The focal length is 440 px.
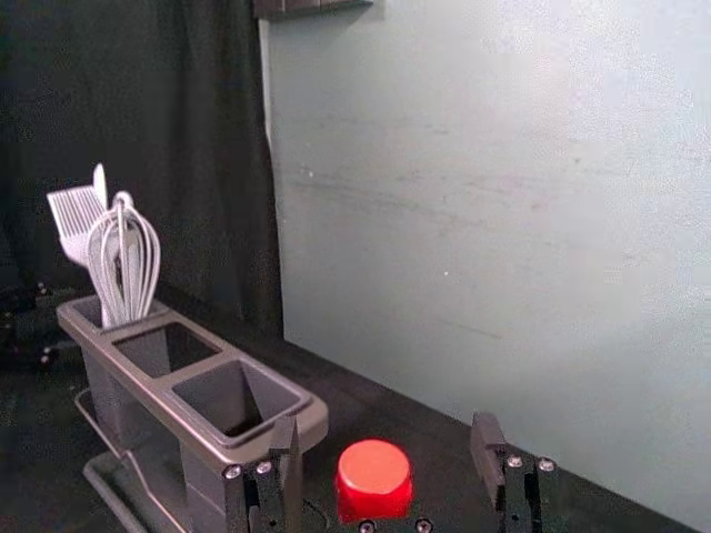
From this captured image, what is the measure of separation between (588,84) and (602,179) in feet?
0.409

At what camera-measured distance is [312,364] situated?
0.543m

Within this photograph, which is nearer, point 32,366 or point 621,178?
point 32,366

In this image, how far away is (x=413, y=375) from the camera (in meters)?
0.879

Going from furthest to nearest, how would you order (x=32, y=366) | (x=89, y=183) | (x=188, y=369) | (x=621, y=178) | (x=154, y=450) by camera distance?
1. (x=89, y=183)
2. (x=621, y=178)
3. (x=32, y=366)
4. (x=154, y=450)
5. (x=188, y=369)

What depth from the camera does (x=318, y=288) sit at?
0.987 metres

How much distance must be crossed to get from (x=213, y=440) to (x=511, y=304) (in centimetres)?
60.4

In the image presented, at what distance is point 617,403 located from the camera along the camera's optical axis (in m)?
0.645

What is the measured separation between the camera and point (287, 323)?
43.17 inches

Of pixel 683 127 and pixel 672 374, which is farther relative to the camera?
pixel 672 374

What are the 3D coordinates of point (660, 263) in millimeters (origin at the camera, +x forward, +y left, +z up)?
(566, -399, 5)

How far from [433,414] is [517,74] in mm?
479

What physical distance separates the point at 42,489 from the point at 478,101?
0.694 metres

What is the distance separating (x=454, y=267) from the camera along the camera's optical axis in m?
0.757

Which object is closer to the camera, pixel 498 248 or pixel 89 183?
pixel 498 248

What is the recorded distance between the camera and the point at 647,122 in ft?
1.762

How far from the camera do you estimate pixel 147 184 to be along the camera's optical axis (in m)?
0.882

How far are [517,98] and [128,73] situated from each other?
2.247ft

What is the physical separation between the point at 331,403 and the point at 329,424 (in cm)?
3.1

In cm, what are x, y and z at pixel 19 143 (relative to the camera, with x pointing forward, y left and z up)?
(73.4, 56.8, 21.0)

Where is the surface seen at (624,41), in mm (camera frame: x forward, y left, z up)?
(531, -331, 277)

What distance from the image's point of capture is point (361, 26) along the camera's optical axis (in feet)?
2.462

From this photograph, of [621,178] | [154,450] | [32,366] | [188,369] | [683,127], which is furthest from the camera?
[621,178]
